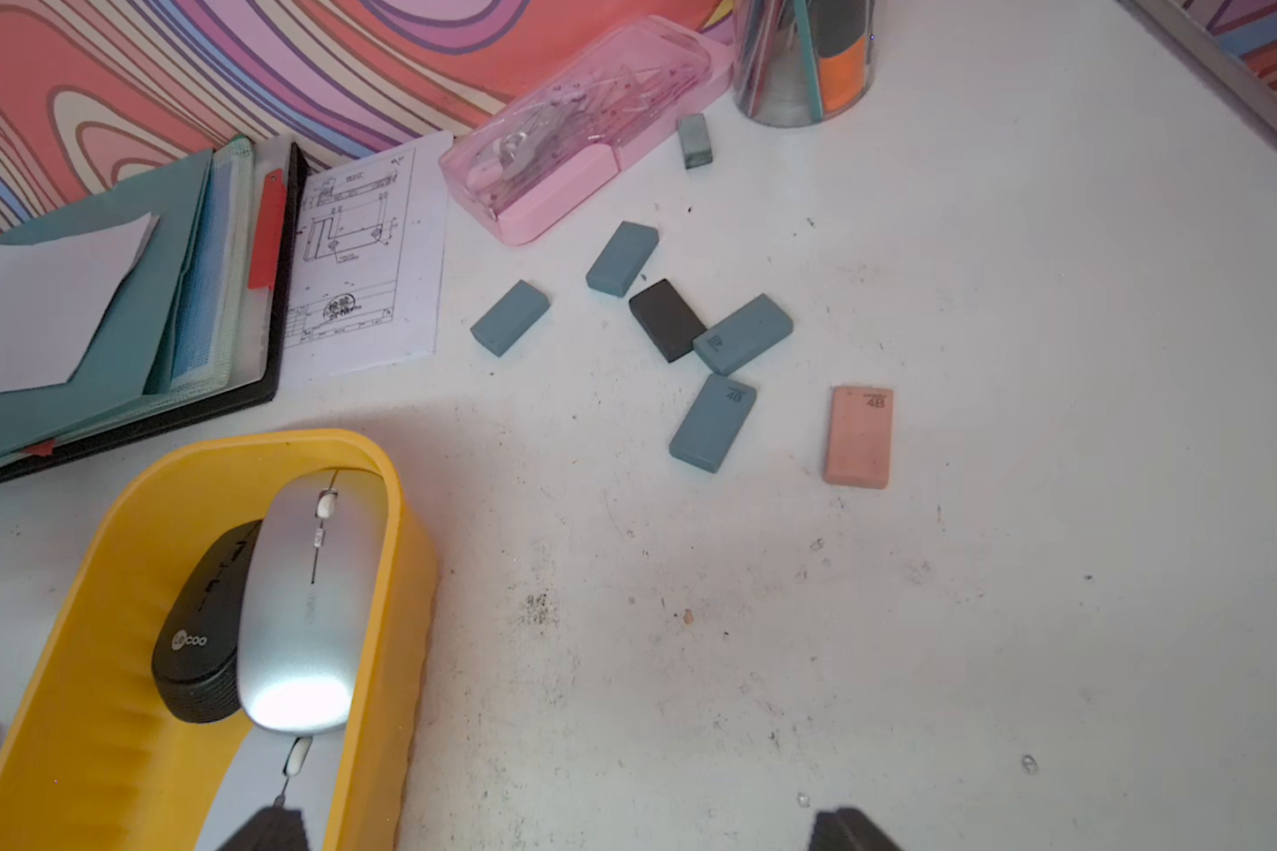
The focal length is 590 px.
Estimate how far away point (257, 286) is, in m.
0.41
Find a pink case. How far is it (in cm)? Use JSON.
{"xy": [571, 133], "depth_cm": 41.4}
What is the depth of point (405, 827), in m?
0.26
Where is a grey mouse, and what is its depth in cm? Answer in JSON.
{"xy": [324, 526], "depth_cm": 26.3}
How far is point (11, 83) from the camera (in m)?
0.43
